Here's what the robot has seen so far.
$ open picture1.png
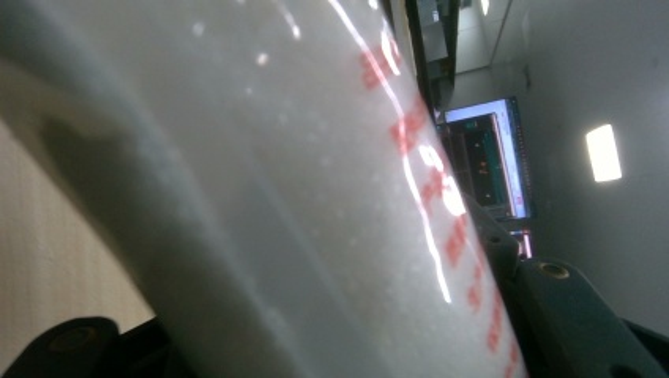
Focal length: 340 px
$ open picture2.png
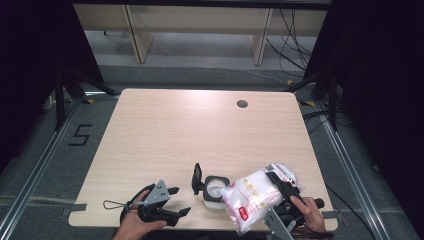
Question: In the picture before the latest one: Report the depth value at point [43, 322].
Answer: around 14.2 cm

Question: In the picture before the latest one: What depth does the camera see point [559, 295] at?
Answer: around 7.2 cm

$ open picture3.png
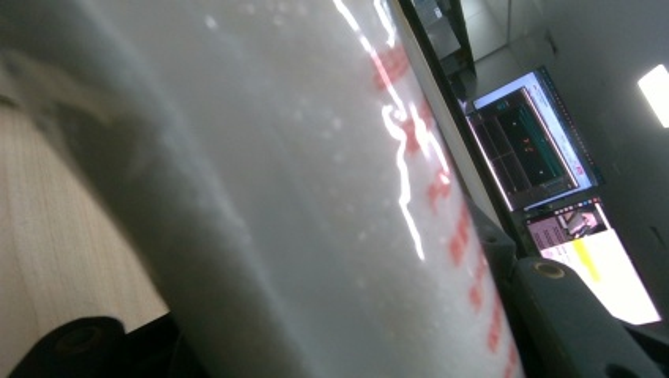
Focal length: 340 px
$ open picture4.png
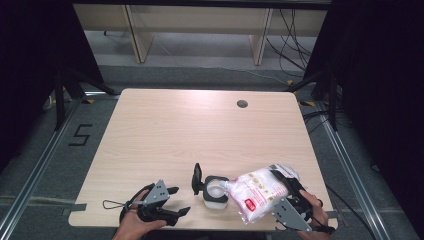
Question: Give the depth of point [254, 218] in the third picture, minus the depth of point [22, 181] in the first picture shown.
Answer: -8.8 cm

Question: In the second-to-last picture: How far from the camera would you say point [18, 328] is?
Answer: around 12.8 cm

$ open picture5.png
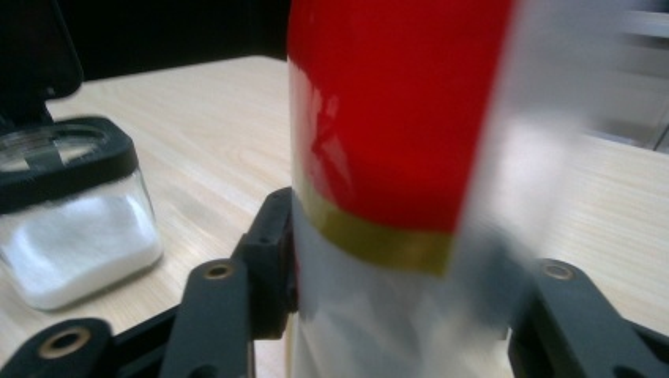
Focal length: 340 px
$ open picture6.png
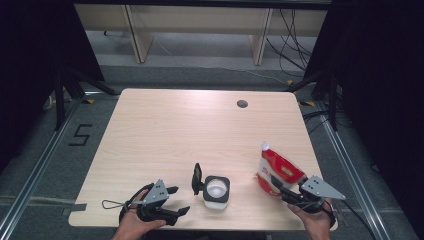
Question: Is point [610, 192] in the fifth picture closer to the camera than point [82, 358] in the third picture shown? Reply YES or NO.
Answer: NO

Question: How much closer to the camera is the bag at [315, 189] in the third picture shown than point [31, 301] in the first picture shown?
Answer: 8.4 cm

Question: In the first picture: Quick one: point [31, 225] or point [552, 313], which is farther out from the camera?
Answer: point [31, 225]

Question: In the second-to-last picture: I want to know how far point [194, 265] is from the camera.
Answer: around 22.6 cm

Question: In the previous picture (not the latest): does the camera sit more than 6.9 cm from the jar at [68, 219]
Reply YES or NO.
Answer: YES

